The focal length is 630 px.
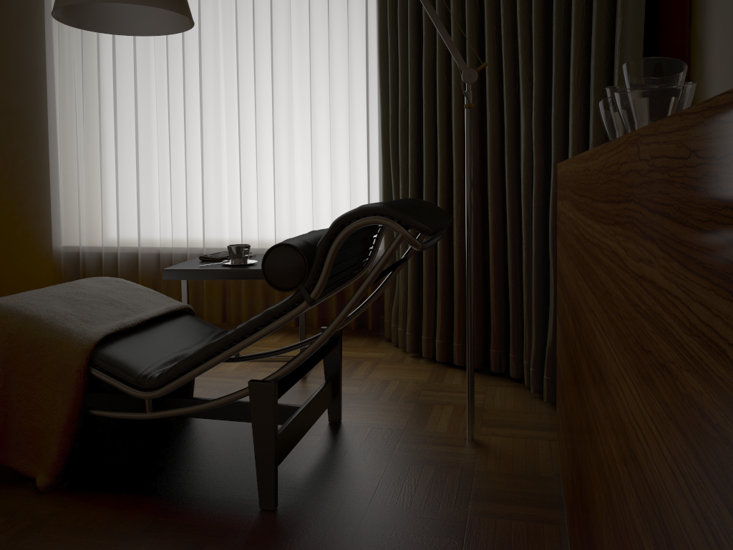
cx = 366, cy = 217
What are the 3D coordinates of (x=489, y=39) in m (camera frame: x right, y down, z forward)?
(0.51, -0.74, 2.62)

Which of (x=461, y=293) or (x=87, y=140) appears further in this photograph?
(x=87, y=140)

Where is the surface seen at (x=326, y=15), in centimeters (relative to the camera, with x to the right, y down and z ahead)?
(-22, -111, 346)

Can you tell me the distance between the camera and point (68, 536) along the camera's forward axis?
1.55 metres

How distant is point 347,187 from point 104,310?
5.58 ft

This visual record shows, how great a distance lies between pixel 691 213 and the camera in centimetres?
37

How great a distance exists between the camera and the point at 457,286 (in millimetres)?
2835

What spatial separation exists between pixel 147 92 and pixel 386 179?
154cm

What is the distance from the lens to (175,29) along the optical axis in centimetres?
233

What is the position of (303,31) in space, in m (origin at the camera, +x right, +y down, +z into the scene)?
(-0.35, -1.03, 3.49)

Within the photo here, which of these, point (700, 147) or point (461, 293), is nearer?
point (700, 147)

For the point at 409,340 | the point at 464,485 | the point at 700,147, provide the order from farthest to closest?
the point at 409,340 > the point at 464,485 > the point at 700,147

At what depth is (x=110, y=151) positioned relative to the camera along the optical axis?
3820 millimetres

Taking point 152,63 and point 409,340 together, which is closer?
point 409,340

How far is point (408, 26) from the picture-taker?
301 centimetres

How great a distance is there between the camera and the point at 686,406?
38 centimetres

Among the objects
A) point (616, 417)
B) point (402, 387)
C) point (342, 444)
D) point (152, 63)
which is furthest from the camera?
point (152, 63)

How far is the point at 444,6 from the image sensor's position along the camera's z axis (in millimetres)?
2836

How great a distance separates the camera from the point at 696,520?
14.3 inches

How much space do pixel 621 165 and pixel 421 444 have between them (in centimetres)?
163

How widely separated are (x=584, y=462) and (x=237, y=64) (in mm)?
3049

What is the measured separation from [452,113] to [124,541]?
2036 millimetres

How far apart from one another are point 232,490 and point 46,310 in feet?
2.53
